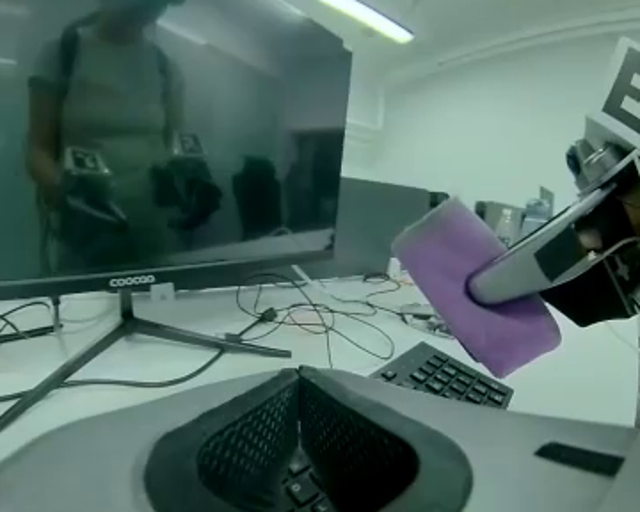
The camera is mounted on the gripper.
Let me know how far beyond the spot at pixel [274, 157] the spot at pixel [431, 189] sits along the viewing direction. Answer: 3.12 m.
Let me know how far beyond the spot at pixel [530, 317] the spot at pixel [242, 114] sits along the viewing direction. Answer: 0.12 m.
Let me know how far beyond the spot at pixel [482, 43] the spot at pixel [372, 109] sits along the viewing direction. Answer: 1.43 m.
